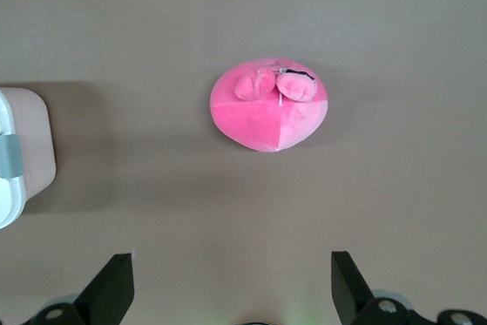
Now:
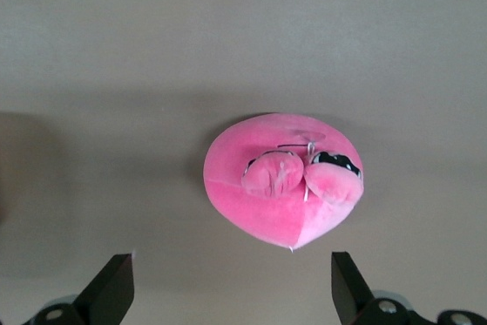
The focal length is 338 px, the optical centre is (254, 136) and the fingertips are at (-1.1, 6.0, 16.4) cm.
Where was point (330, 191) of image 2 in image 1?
[293, 88]
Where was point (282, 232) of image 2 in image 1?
[267, 132]
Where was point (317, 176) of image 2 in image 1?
[284, 80]
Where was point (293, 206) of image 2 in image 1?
[272, 109]
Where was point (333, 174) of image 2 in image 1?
[294, 78]
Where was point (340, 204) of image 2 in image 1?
[302, 101]
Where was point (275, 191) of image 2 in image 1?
[256, 89]
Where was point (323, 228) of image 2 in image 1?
[296, 128]
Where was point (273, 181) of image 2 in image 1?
[254, 83]
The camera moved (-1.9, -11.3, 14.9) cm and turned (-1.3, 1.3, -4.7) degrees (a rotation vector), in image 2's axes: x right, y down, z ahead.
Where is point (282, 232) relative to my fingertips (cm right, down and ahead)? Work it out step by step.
In image 1: (267, 132)
Lens distortion: small
With the camera's turn undone = (267, 132) rotated by (1.3, -1.3, 4.7) degrees = (260, 125)
Shift in y = 125 - 232 = -107 px
Pixels from centre = 125 - 136 = -11 px
Depth = (focal length × move down - pixels from centre × move ahead) / shift = (338 × (-11.3) - (-11) × 14.9) / (-107) = (-3819.4 - (-163.9)) / (-107) = -3655.5 / (-107) = 34.2 cm
Right of the camera = (x - centre x) × depth / focal length = (282 - 254) × 34.2 / 338 = 2.8 cm
Down from the camera = (y - centre y) × depth / focal length = (232 - 136) × 34.2 / 338 = 9.7 cm
From the fingertips = (right, down, depth) - fingertips = (2.8, 9.7, 34.2) - (-1.1, 6.0, 16.4) = (3.9, 3.7, 17.8) cm
If I closed now, would that point be between the fingertips? no
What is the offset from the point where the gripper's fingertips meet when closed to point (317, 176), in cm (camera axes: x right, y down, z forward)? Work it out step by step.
In image 1: (284, 80)
Lens distortion: small
With the camera's turn undone = (284, 80) rotated by (1.3, -1.3, 4.7) degrees = (281, 75)
Shift in y = 75 - 176 = -101 px
Pixels from centre = 75 - 136 = -61 px
Depth = (focal length × move down - pixels from centre × move ahead) / shift = (338 × (-11.3) - (-61) × 14.9) / (-101) = (-3819.4 - (-908.9)) / (-101) = -2910.5 / (-101) = 28.8 cm
Right of the camera = (x - centre x) × depth / focal length = (317 - 254) × 28.8 / 338 = 5.4 cm
Down from the camera = (y - centre y) × depth / focal length = (176 - 136) × 28.8 / 338 = 3.4 cm
From the fingertips = (right, down, depth) - fingertips = (5.4, 3.4, 28.8) - (-1.1, 6.0, 16.4) = (6.5, -2.6, 12.4) cm
If I closed now, would that point be between the fingertips? no
